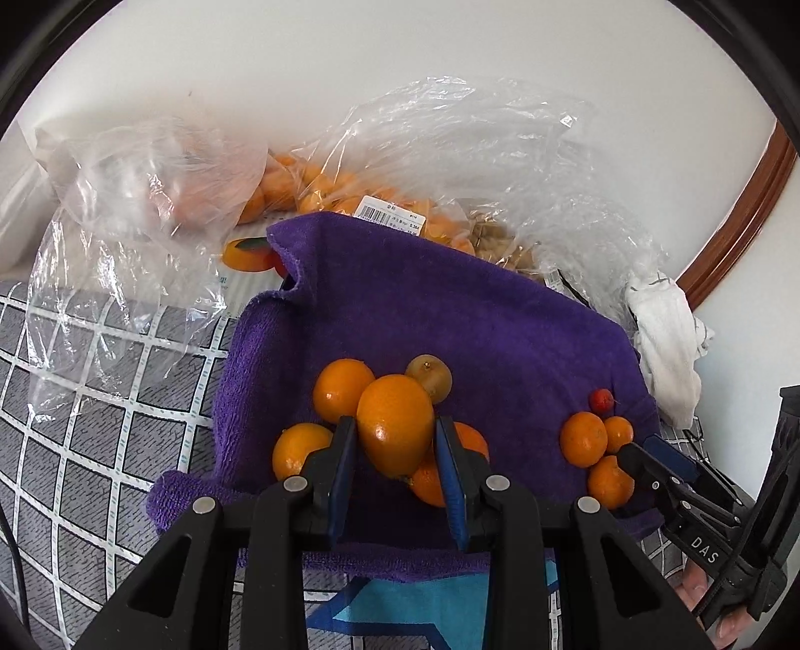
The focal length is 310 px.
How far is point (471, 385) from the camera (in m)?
0.197
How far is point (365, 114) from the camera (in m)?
0.212
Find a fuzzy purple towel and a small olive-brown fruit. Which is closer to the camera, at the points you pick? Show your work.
Fuzzy purple towel: at (450, 320), depth ≈ 22.6 cm
Small olive-brown fruit: at (429, 371), depth ≈ 16.4 cm
Depths: 16.4 < 22.6
Answer: small olive-brown fruit
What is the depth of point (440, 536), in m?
0.134
